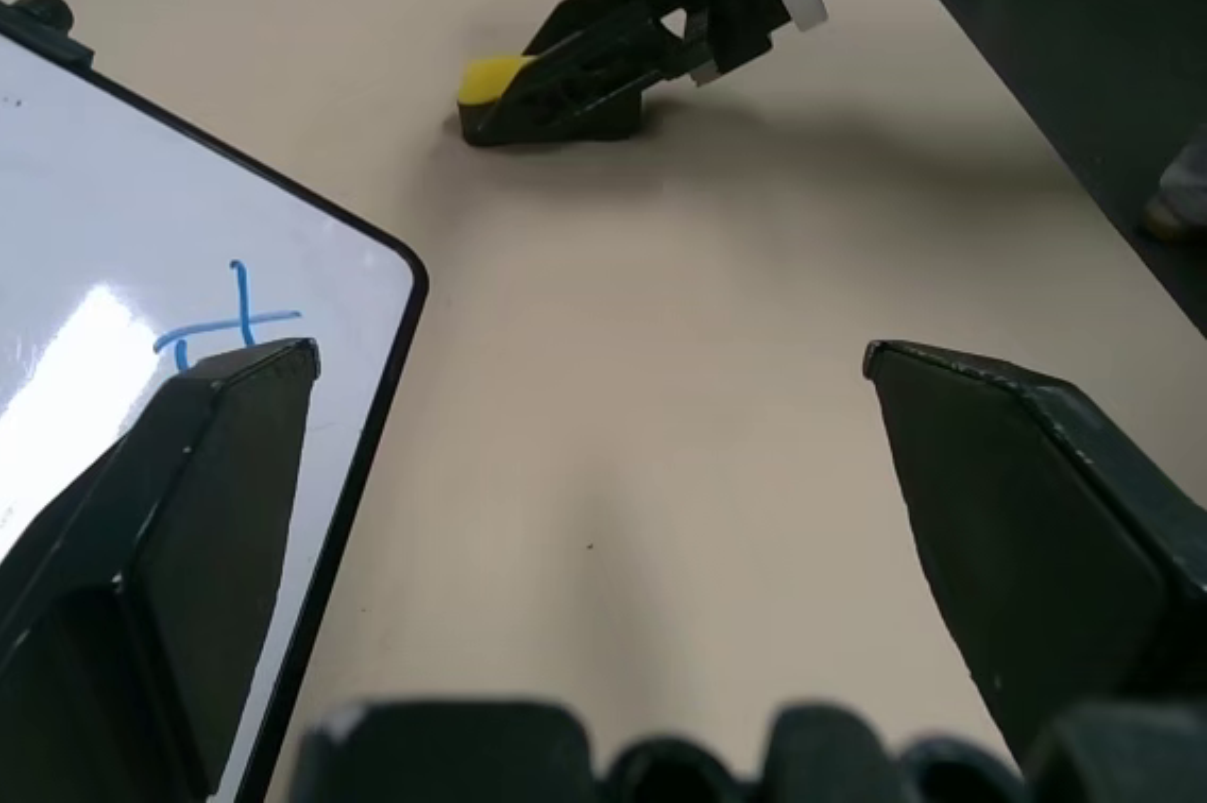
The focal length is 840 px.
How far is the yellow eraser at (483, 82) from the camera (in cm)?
33.6
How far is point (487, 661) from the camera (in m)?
0.169
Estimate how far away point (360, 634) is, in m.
0.176
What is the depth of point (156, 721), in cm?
6.3
